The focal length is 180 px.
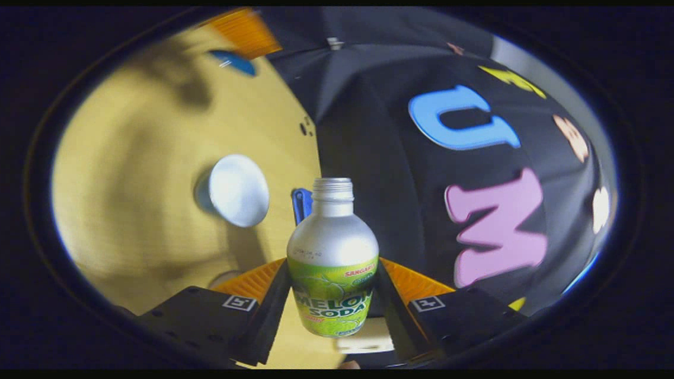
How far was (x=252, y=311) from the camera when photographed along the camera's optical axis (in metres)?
0.056

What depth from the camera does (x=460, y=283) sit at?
308 mm

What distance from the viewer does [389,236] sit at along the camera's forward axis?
0.431m

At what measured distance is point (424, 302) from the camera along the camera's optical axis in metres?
0.064

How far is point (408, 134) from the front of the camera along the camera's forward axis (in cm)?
46.2

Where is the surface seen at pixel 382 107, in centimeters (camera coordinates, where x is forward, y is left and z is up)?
(51.9, -14.9, 31.3)

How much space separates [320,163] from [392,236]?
0.337 metres

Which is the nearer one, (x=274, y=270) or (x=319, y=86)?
(x=274, y=270)

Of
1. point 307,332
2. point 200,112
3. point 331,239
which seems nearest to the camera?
point 331,239

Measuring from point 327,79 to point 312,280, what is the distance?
0.709 m

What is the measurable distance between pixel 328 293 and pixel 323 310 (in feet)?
0.071

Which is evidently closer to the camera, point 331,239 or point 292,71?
point 331,239

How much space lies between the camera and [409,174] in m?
0.442

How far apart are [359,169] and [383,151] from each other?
91 mm

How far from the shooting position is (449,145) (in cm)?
39.9

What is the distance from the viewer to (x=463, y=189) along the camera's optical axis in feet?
1.203

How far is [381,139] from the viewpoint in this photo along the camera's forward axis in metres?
0.499

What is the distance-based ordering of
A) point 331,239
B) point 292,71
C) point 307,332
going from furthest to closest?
point 292,71 > point 307,332 > point 331,239

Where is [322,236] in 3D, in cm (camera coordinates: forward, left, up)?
(10.6, 0.9, -3.3)

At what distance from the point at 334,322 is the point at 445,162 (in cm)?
46.2

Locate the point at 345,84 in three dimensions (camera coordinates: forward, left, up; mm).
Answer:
(562, -34, 455)

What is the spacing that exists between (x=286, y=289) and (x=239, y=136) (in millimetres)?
228

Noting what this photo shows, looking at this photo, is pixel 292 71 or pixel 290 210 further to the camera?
pixel 292 71
